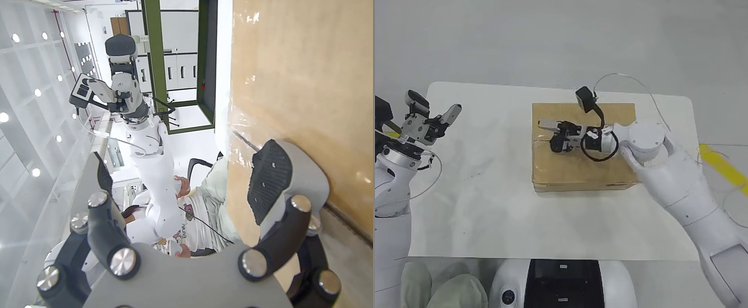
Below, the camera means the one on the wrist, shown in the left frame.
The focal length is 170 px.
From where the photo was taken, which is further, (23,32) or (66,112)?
(66,112)

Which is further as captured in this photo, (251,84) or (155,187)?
(155,187)

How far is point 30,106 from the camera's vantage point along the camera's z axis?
4.323 m

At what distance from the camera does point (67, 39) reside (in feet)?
17.529

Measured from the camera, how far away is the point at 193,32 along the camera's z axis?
5.024ft

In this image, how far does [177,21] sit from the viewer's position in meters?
1.455

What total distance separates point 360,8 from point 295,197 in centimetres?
6.8

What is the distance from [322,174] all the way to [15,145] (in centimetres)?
582.9

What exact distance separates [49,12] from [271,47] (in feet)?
25.970

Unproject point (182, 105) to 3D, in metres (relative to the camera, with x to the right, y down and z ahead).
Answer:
(-0.039, -0.336, 1.211)

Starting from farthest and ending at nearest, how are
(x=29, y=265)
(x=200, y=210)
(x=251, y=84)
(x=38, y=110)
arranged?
(x=38, y=110) → (x=29, y=265) → (x=200, y=210) → (x=251, y=84)

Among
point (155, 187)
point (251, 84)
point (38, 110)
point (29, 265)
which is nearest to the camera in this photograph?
point (251, 84)

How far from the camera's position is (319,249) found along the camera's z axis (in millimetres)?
70

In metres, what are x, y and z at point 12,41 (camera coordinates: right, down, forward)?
(-4.187, -2.659, 3.768)

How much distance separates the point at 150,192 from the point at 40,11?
24.081 feet

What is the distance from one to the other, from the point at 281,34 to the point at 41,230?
582.8cm

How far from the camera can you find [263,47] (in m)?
0.084

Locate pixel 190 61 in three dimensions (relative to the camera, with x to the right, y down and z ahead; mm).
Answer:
(22, -923, 1666)

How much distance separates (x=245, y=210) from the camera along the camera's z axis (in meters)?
0.164

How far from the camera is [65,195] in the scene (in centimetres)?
523.5

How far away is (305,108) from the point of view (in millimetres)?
71

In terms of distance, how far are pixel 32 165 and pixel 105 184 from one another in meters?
5.915

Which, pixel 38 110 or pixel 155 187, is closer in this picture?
pixel 155 187
